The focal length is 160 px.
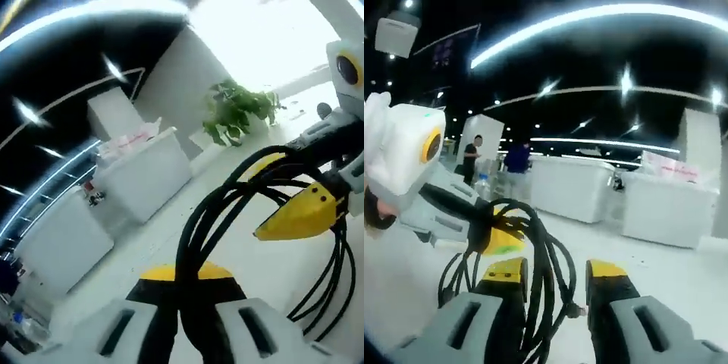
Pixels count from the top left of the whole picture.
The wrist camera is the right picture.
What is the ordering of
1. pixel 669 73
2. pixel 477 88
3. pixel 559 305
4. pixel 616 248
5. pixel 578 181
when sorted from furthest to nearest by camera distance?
pixel 477 88 → pixel 669 73 → pixel 578 181 → pixel 616 248 → pixel 559 305

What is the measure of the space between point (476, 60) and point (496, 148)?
10.475 feet

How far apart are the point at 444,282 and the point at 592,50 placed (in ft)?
9.608

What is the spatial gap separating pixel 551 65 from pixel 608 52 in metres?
1.107

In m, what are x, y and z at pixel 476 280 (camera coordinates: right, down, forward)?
(-0.106, 0.144, 0.187)

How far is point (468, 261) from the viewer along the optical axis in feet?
0.763

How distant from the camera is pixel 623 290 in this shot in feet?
0.197

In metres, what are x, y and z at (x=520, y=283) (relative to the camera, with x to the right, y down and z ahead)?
(-0.015, 0.056, 0.076)

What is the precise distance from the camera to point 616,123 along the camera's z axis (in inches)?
146.42

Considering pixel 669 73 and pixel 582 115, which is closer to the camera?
pixel 669 73

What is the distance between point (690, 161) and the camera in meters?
1.781

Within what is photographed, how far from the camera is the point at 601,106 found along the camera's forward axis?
10.894ft

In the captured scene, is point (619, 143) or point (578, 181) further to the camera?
point (619, 143)

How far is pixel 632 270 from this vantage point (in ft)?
0.900

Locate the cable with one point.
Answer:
(547, 250)

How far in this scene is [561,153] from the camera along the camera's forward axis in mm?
4920

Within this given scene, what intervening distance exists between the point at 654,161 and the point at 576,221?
43.4 cm

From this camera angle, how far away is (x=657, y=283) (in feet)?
0.688
